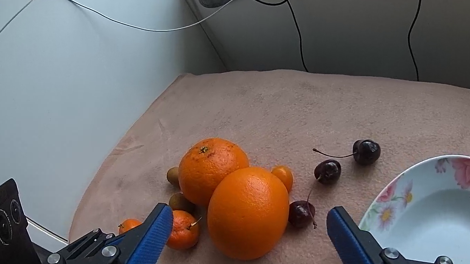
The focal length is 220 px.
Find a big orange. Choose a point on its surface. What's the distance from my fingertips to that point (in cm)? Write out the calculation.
Where the fingertips would meet: at (250, 209), depth ≈ 12.9 cm
Big orange: at (249, 207), depth ≈ 14.4 cm
Ahead = object depth − fingertip depth = 14.4 − 12.9 = 1.5 cm
Right of the fingertips ≈ -0.1 cm
Down from the fingertips ≈ 0.3 cm
Total distance = √(ahead² + right² + down²) = √(1.5² + (-0.1)² + 0.3²) = 1.5 cm
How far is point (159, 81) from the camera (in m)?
0.465
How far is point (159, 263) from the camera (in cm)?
20.4
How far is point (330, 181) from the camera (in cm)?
18.2
